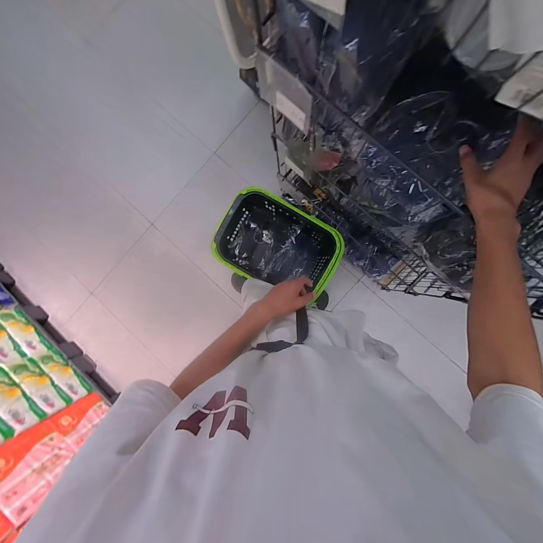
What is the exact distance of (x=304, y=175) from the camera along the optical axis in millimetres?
825

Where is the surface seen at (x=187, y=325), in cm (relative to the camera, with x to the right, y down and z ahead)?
(-62.0, 39.6, 175.4)

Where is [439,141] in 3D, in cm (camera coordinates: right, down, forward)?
(32.0, -24.8, 45.3)

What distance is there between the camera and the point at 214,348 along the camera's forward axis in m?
0.46

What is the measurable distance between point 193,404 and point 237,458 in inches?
3.27

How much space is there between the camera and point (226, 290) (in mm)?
1749

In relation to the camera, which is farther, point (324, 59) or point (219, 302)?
point (219, 302)

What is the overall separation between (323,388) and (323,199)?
1.07 m

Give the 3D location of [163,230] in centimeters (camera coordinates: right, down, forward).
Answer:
(-72.4, -27.8, 159.7)

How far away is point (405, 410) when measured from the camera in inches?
11.58

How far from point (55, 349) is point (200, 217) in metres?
1.20

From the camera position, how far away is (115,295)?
1.64 m

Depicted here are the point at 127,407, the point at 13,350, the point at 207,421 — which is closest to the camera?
the point at 207,421

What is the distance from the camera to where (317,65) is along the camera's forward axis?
0.41m

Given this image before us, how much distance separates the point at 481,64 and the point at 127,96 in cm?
222.8

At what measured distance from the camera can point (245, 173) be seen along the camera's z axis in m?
1.58

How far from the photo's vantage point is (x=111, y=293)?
1.64m

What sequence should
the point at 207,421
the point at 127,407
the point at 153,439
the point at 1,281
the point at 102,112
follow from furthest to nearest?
the point at 102,112
the point at 1,281
the point at 127,407
the point at 207,421
the point at 153,439

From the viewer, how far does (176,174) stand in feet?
5.96

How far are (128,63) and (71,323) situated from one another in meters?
1.94

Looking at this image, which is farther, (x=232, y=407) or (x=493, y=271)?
(x=493, y=271)

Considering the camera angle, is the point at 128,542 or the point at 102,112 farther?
the point at 102,112

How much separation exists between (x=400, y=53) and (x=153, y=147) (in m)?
1.86
